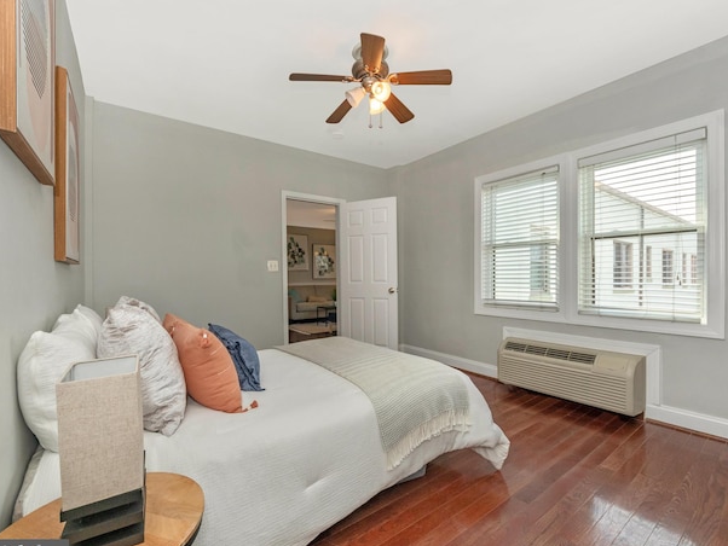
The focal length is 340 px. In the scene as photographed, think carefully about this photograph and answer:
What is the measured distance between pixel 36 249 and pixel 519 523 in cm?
230

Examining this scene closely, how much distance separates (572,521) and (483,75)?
9.52ft

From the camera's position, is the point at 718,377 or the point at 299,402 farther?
the point at 718,377

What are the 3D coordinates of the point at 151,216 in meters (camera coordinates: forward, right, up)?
(3.16, -1.96, 0.52)

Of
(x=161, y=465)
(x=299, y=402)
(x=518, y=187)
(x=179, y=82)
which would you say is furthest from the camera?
(x=518, y=187)

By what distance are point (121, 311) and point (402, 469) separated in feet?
4.59

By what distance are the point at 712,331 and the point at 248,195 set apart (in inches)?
160

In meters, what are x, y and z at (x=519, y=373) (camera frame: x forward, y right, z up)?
(3.18, 1.45, -0.94)

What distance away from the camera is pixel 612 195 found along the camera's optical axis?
2.83m

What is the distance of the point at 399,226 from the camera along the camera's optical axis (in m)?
4.87

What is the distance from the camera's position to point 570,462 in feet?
6.71

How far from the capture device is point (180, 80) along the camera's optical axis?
8.85ft

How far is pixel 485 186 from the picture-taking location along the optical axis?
3.75 m

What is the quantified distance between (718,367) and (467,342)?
6.63 ft

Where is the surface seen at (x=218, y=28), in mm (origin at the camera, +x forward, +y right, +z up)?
(2145, -903, 1514)

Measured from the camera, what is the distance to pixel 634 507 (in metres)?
1.64

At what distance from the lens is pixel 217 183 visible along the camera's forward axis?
3506 millimetres

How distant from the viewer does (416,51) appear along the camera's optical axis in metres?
2.39

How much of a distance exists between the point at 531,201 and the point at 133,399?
3559 mm

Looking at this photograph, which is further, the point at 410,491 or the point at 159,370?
the point at 410,491

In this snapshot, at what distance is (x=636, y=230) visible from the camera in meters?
2.70

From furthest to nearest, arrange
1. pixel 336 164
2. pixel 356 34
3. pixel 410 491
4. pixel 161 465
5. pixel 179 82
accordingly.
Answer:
pixel 336 164
pixel 179 82
pixel 356 34
pixel 410 491
pixel 161 465
